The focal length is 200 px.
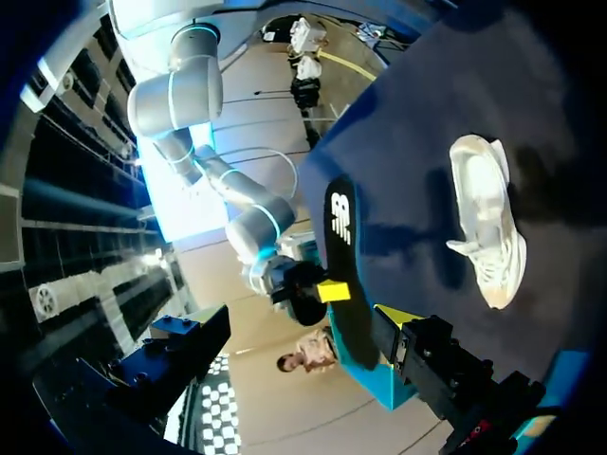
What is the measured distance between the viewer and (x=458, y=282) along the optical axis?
1.067 feet

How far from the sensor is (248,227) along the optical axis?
44.5cm

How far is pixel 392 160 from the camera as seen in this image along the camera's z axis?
443 millimetres

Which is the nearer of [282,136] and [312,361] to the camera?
[312,361]

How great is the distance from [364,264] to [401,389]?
449 millimetres

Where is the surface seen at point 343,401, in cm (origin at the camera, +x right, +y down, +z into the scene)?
(44.4, 178.3, 152.1)

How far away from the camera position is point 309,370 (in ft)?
5.593

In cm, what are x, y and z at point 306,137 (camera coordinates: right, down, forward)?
(6.3, -115.8, 227.0)

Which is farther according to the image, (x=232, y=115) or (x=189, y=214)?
(x=232, y=115)

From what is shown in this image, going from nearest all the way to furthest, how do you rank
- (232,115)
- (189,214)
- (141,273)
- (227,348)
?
(189,214)
(232,115)
(227,348)
(141,273)

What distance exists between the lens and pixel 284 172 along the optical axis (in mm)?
2224

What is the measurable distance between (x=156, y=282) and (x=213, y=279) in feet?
14.044

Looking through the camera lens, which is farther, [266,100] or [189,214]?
[266,100]

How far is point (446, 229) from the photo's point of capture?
34.3cm

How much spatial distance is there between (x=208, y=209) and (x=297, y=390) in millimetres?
2157

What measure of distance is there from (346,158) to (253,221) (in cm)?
37.5

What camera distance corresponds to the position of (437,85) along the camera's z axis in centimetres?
24.3

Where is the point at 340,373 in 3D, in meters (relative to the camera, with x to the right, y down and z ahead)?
(0.468, 1.676, 1.932)

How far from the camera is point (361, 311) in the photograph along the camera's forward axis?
21.4cm

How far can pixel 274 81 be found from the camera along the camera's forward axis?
2013 millimetres

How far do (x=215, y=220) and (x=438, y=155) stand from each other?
66.43 inches

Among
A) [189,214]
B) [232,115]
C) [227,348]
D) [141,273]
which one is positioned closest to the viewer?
[189,214]

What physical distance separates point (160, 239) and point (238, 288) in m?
4.648
